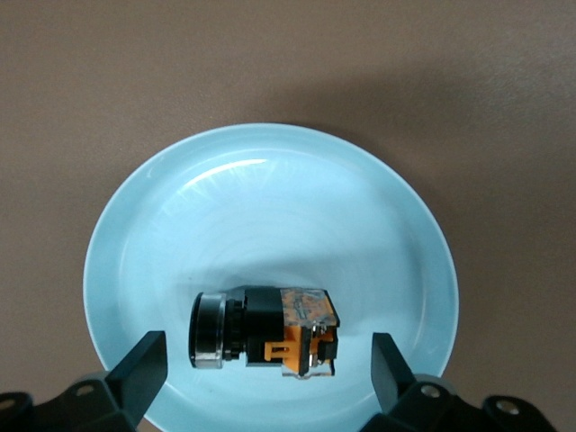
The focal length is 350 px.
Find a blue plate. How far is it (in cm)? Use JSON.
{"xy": [255, 204], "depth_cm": 17.4}
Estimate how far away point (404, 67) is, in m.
0.159
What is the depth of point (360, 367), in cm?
19.3
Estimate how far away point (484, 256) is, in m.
0.178
